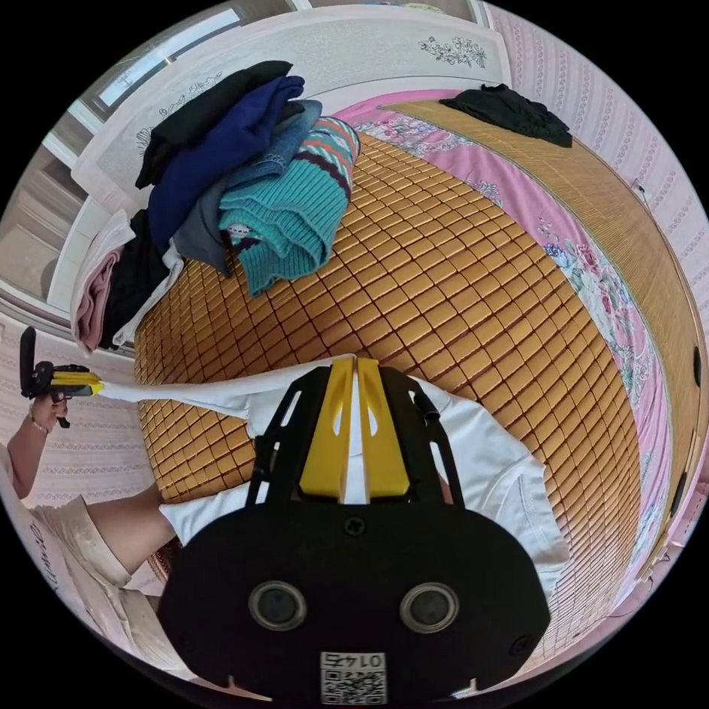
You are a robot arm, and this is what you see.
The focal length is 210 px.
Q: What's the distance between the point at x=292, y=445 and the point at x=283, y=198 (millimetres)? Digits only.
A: 279
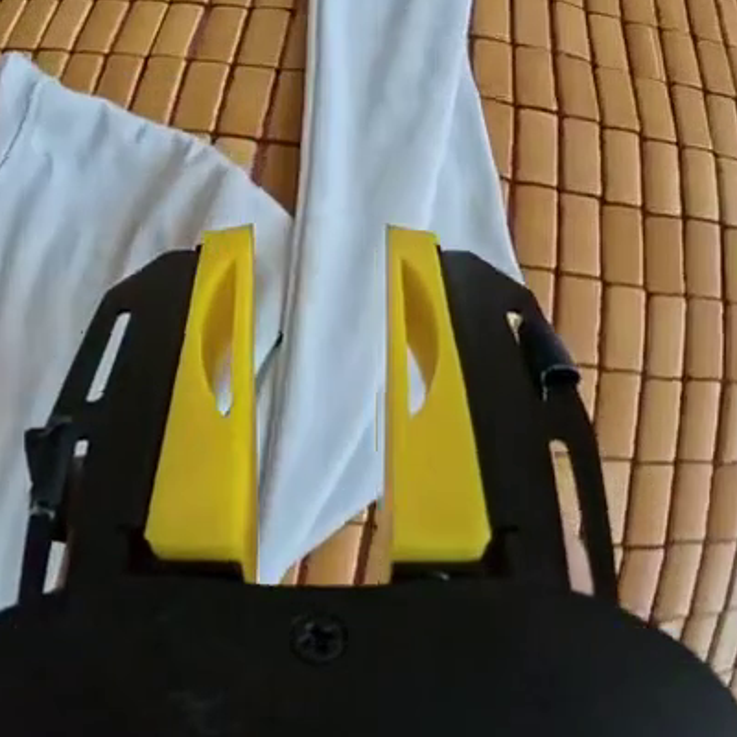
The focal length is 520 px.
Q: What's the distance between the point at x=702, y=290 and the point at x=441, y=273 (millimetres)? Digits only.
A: 224
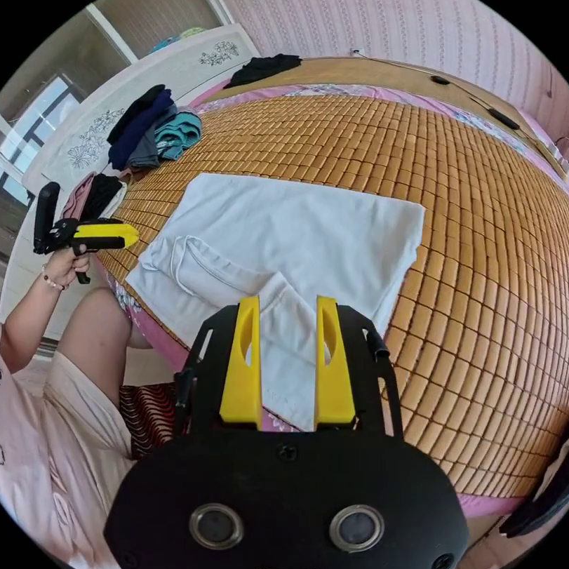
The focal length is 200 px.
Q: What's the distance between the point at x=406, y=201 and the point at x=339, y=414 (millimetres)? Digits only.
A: 302
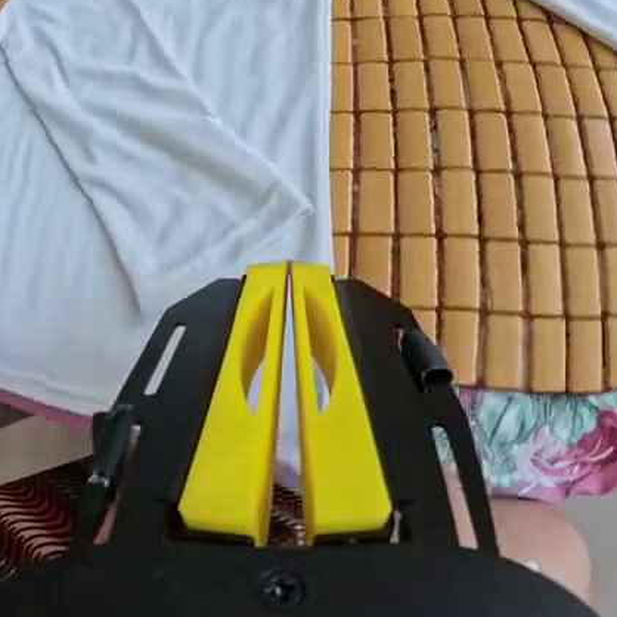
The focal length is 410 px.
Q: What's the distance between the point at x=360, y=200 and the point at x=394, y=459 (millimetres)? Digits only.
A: 195
